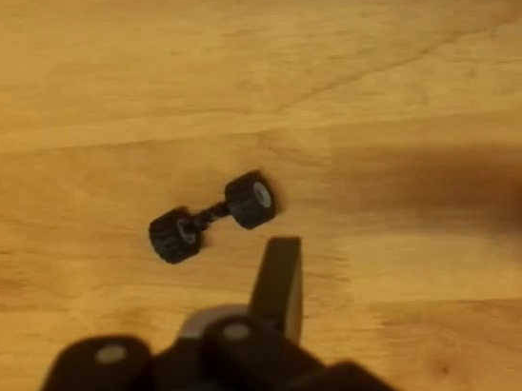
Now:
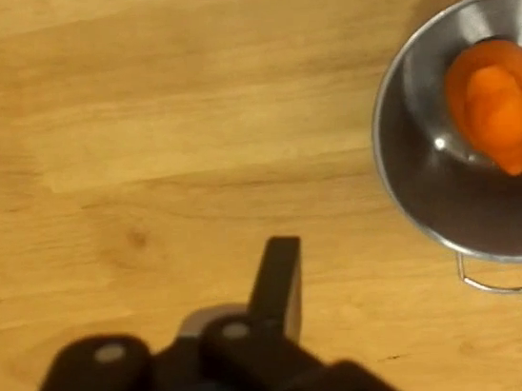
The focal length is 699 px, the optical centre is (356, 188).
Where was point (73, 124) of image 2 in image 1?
[407, 228]
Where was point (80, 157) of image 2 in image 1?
[402, 266]
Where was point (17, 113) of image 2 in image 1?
[343, 209]
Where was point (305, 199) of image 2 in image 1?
out of view
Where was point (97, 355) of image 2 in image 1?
on the gripper
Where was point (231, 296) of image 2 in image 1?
out of view
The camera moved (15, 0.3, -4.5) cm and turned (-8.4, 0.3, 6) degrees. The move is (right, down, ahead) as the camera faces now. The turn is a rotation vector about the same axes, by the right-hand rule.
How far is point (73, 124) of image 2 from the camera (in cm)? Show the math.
Same point in image 1: (407, 228)
Lens distortion: small
With the camera's turn undone = (407, 228) rotated by (8.4, -0.3, -6) degrees = (402, 120)
Shift in x = 402 - 73 = 329 px
Pixels from centre = 402 - 356 = 46 px
Depth = (focal length · move right - pixels from centre · move ahead) / shift = (699 · 15 - 46 · (-4.5)) / 329 = (10485 - (-207)) / 329 = 10692 / 329 = 32.5 cm
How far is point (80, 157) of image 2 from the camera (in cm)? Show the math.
Same point in image 1: (402, 266)
Lens distortion: small
With the camera's turn undone = (402, 266) rotated by (8.4, -0.3, -6) degrees = (401, 158)
Shift in x = 401 - 80 = 321 px
Pixels from centre = 401 - 356 = 45 px
Depth = (focal length · move right - pixels from centre · move ahead) / shift = (699 · 15 - 45 · (-4.5)) / 321 = (10485 - (-202.5)) / 321 = 10687.5 / 321 = 33.3 cm
